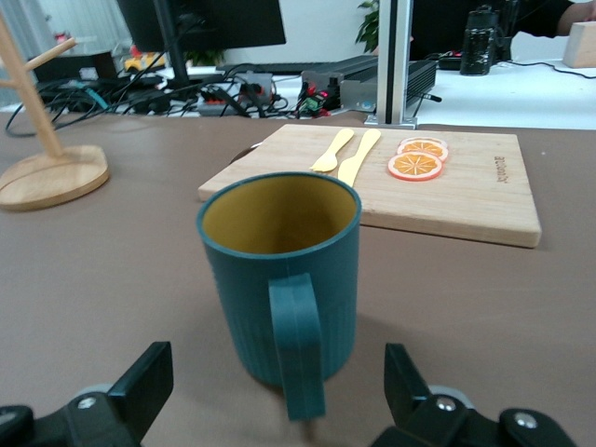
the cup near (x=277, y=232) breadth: 7.2 cm
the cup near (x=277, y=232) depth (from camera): 23.1 cm
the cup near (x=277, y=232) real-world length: 11.9 cm
